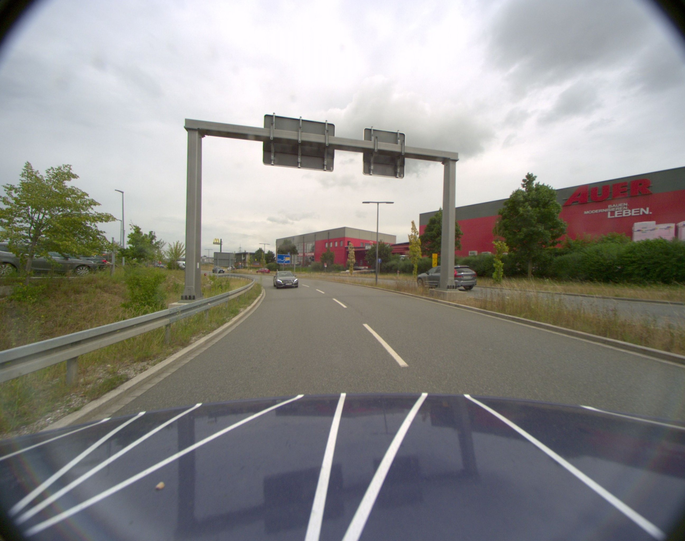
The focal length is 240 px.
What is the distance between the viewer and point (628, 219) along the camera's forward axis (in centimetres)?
2699

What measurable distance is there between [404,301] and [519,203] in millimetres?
18503

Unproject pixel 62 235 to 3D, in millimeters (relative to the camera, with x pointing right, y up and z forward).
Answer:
(-10576, 1428, 9046)

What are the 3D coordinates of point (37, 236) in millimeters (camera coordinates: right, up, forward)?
(-11132, 1339, 8750)

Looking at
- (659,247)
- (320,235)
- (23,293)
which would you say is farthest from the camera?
(320,235)

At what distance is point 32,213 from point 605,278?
1213 inches

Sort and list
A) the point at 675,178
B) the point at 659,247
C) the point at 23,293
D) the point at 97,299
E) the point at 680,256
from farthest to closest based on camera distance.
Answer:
the point at 675,178, the point at 659,247, the point at 680,256, the point at 97,299, the point at 23,293

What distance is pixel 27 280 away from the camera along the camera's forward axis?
8.56 meters

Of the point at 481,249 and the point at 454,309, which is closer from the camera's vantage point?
the point at 454,309

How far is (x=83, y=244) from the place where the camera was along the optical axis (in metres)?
9.56

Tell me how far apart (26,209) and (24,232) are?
86 cm

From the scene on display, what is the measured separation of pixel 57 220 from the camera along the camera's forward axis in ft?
28.1

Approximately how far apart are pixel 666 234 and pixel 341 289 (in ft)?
110

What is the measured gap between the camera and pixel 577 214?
3015 centimetres

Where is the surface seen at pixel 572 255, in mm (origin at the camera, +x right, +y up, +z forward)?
(18295, 1383, 19251)

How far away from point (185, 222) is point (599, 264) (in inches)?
973

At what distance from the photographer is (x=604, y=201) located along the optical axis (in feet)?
93.1

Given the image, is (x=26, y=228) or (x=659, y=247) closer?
(x=26, y=228)

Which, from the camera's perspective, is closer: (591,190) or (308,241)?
(591,190)

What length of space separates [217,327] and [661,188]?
140 ft

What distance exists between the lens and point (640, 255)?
598 inches

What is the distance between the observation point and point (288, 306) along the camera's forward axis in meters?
11.1

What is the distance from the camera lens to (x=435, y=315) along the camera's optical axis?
26.6 ft
